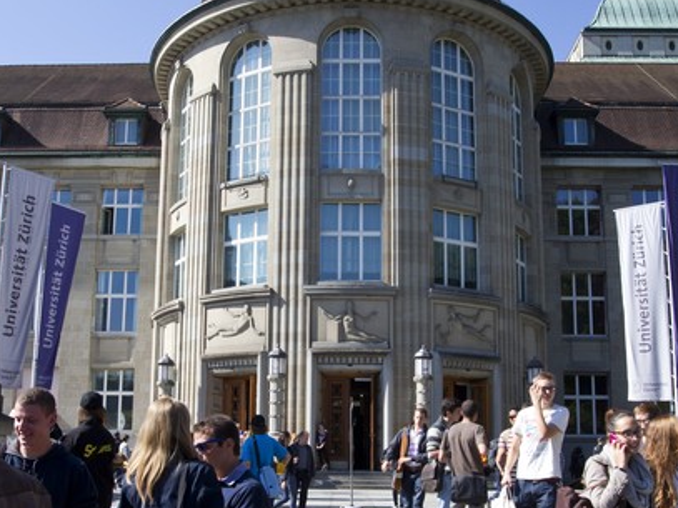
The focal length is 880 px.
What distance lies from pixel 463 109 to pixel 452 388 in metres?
9.19

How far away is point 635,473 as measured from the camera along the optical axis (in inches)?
200

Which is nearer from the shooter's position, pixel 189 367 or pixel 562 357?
pixel 189 367

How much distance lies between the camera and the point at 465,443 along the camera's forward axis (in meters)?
9.17

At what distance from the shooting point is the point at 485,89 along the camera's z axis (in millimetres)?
29623

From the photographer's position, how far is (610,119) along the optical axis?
1460 inches

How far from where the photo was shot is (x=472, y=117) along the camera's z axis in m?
29.6

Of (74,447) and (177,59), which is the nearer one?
(74,447)

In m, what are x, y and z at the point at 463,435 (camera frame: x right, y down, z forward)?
(1.32, 1.93, 9.20)

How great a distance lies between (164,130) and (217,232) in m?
6.80

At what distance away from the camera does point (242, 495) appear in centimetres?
391

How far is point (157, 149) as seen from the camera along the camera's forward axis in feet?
112

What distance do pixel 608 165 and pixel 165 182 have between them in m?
17.1

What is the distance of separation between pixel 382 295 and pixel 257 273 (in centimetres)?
404

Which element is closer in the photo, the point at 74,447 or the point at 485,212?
the point at 74,447

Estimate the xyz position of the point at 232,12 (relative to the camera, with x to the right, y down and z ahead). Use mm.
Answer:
(-3454, -7698, 29115)

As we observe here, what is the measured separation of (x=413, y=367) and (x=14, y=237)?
12770 mm

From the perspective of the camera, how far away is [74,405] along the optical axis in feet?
104

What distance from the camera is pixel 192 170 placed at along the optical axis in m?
29.3

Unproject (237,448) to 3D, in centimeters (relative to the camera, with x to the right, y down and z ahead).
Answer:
(-51, 98, 432)

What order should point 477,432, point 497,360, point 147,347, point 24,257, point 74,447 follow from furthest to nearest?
point 147,347
point 497,360
point 24,257
point 477,432
point 74,447

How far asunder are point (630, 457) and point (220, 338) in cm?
2257

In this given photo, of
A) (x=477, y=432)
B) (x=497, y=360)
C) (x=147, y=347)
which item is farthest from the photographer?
(x=147, y=347)
